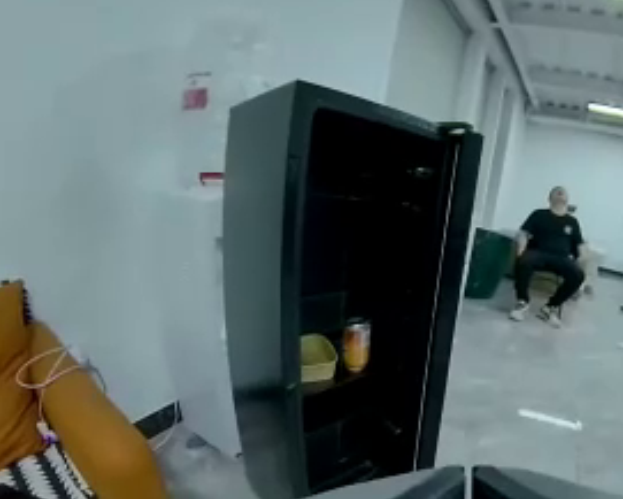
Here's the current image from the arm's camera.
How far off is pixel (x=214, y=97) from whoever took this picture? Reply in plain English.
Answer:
From the viewpoint of this photo, pixel (x=214, y=97) is 39.3 in away.
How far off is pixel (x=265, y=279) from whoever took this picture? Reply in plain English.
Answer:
From the viewpoint of this photo, pixel (x=265, y=279) is 24.9 in away.
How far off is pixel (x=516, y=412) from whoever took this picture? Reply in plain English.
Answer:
From the viewpoint of this photo, pixel (x=516, y=412) is 48.9 in away.
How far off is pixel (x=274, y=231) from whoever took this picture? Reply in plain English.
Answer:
From the viewpoint of this photo, pixel (x=274, y=231) is 23.0 in away.
